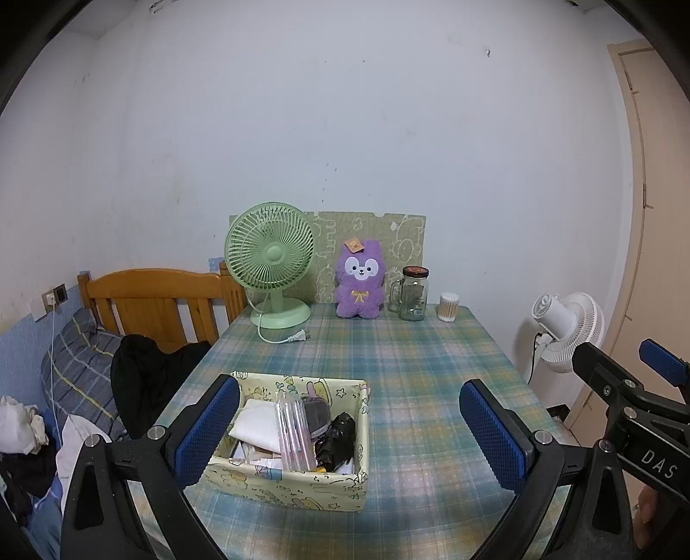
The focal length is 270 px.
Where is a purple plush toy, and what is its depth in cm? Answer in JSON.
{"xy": [360, 294], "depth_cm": 71.5}
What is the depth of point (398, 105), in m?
0.603
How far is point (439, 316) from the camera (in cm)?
74.4
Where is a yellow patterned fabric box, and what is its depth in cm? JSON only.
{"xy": [312, 490], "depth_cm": 22.2}
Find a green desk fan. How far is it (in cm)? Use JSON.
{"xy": [269, 241], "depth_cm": 56.4}
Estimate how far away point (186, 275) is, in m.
0.784
